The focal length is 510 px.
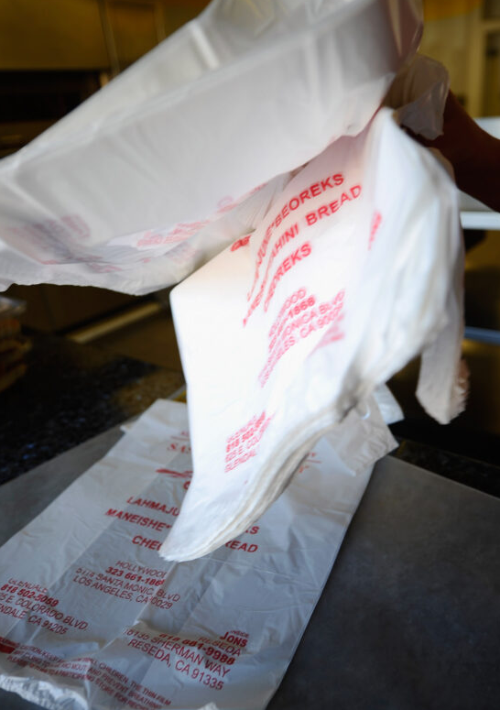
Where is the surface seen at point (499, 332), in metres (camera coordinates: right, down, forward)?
(0.91, -0.08, 1.81)

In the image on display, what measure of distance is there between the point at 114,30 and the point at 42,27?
0.44 m

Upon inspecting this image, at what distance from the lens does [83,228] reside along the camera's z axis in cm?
33

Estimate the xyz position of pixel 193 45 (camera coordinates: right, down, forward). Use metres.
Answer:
(-0.03, -0.16, 0.26)

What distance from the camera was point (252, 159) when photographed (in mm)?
295

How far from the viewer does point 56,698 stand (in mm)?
393

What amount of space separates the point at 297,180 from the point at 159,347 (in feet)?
9.21

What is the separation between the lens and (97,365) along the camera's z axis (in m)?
1.02

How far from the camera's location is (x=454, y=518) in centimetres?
54

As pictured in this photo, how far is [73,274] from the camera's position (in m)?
0.44

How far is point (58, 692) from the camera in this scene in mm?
394

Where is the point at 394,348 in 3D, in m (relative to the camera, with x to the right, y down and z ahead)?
(0.07, 0.00, 0.24)

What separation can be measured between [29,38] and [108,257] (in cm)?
252

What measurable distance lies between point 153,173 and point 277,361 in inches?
5.6

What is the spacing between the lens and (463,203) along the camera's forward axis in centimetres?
160

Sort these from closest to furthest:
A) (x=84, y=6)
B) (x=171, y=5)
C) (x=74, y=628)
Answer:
(x=74, y=628) → (x=84, y=6) → (x=171, y=5)

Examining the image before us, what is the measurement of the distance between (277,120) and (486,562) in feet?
1.47

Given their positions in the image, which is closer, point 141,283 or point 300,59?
point 300,59

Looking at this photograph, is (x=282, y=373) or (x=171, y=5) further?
(x=171, y=5)

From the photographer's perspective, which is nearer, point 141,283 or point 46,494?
point 141,283

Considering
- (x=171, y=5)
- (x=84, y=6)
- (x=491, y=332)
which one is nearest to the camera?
(x=491, y=332)

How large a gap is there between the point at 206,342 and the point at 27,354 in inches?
29.6

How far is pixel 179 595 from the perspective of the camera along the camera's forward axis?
49cm
